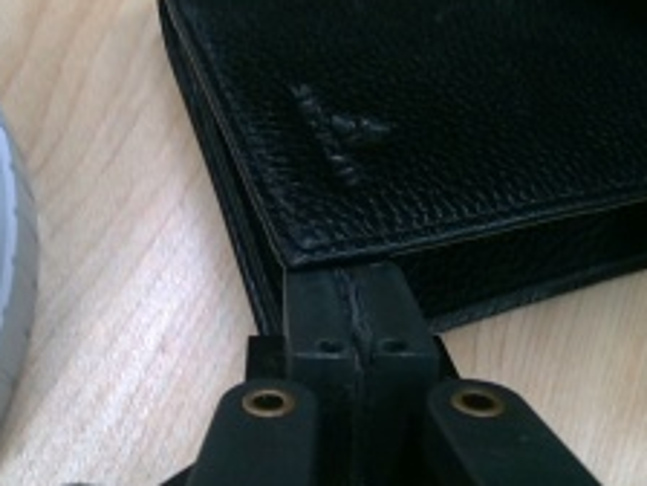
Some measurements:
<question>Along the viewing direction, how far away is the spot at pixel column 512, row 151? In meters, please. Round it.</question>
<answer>It's 0.10 metres away.</answer>
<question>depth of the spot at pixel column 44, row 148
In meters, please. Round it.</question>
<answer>The camera is 0.14 metres from the spot at pixel column 44, row 148.</answer>
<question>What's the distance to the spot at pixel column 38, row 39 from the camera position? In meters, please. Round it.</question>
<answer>Roughly 0.15 metres.</answer>
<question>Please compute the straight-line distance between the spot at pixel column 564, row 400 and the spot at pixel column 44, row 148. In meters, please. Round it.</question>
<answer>Just about 0.13 metres.</answer>
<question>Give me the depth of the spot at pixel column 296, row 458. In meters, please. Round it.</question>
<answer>About 0.06 metres from the camera.</answer>
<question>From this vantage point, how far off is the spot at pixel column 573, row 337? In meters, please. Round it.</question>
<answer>That's 0.14 metres.</answer>
